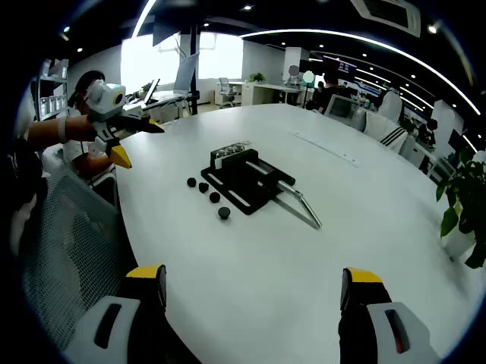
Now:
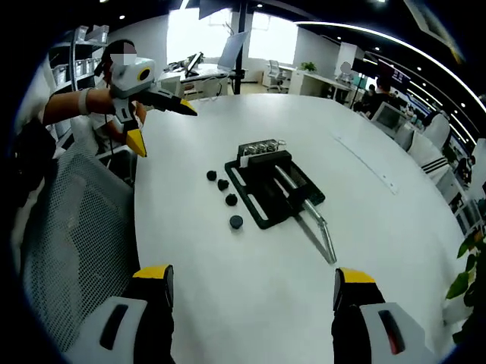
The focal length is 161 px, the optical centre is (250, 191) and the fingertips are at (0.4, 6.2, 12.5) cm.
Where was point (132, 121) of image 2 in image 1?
[114, 139]
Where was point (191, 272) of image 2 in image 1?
[186, 272]
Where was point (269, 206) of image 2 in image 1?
[248, 196]
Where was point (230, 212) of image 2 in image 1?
[216, 207]
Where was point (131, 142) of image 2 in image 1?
[117, 156]
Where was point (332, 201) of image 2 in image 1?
[302, 182]
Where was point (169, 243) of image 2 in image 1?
[162, 247]
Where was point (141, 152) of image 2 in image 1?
[127, 164]
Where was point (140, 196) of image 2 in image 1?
[128, 212]
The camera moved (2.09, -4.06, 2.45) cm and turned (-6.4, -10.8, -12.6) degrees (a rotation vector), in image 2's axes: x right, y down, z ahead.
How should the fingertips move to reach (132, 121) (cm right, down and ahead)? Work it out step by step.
In image 1: (114, 139)
Lens distortion: too large to triangulate
Depth ≈ 18.2 cm
Right of the camera ≈ -18.2 cm
Down from the camera ≈ -10.8 cm
Offset = (right, down, depth) − fingertips = (-18.2, -10.8, 18.2) − (0.4, 6.2, 12.5) = (-18.6, -17.0, 5.7) cm
Is that point where the fingertips would close? no
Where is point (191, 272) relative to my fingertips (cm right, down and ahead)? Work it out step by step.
In image 1: (186, 272)
Lens distortion: too large to triangulate
Depth ≈ 17.2 cm
Right of the camera ≈ -7.2 cm
Down from the camera ≈ 10.0 cm
Offset = (right, down, depth) − fingertips = (-7.2, 10.0, 17.2) − (0.4, 6.2, 12.5) = (-7.6, 3.8, 4.7) cm
Is that point where the fingertips would close? no
